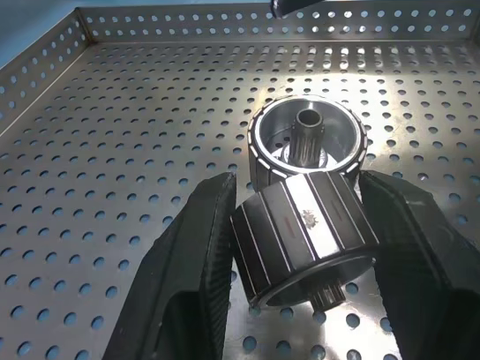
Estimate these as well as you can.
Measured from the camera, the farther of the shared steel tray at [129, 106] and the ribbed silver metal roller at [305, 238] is the shared steel tray.
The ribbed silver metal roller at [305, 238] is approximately 34 mm in width.
